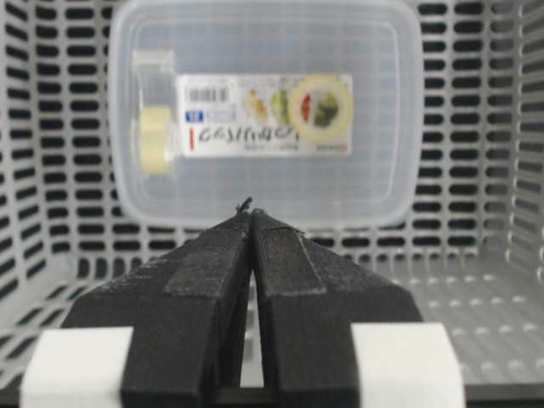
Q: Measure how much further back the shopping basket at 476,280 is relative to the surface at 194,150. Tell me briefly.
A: Looks like 6.5 centimeters.
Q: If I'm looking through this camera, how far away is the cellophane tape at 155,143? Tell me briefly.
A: About 32.5 centimeters.
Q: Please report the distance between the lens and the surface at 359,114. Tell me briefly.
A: The camera is 36.7 centimeters from the surface at 359,114.
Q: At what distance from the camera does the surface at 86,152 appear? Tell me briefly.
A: The surface at 86,152 sits about 42.7 centimeters away.
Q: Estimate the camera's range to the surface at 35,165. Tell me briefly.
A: Estimated at 41.9 centimeters.
